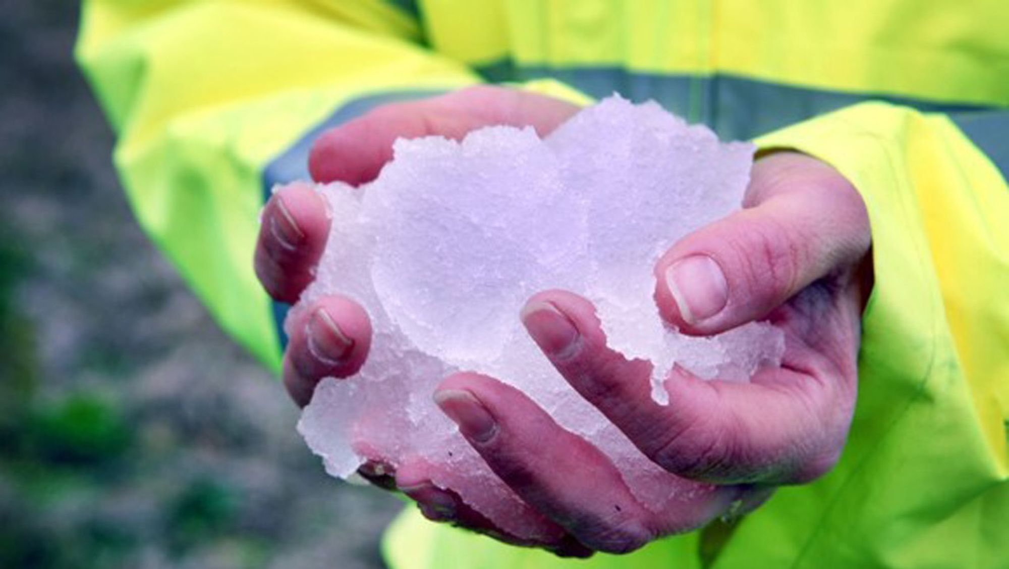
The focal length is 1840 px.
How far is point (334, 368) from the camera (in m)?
0.525
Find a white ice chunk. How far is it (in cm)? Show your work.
Pixel: (506, 254)
Edges: (300, 420), (748, 145)
Size in pixels = √((748 − 300)² + (420 − 145)²) = 526 px
Real size ≈ 15.0 cm
Distance from the camera = focal length × real size ÷ size in pixels = 1840 × 15.0 ÷ 526 = 52.5 cm
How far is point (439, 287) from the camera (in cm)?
52.3
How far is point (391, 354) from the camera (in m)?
0.535
